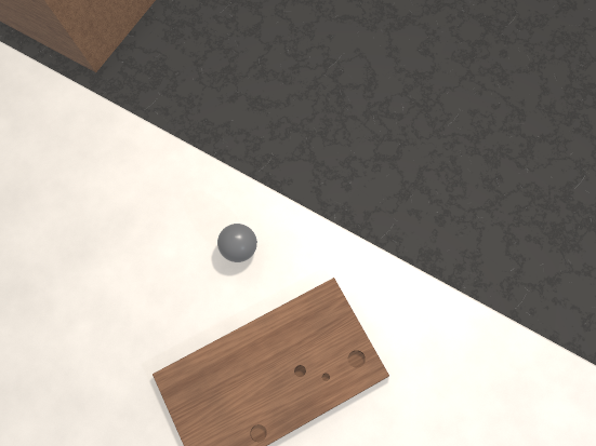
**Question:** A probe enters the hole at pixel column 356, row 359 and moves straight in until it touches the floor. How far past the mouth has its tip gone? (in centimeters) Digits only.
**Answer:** 0.7

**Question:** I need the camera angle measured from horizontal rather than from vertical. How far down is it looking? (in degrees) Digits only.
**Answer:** 69

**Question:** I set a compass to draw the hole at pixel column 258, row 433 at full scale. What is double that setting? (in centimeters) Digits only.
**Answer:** 1.6

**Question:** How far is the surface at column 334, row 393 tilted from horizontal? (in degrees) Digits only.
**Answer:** 0

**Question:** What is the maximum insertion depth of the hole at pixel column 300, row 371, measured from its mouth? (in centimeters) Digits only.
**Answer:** 0.9

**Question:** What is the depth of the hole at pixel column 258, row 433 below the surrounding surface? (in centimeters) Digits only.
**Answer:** 0.5

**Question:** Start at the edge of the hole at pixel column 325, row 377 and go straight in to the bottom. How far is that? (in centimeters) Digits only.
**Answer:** 0.6

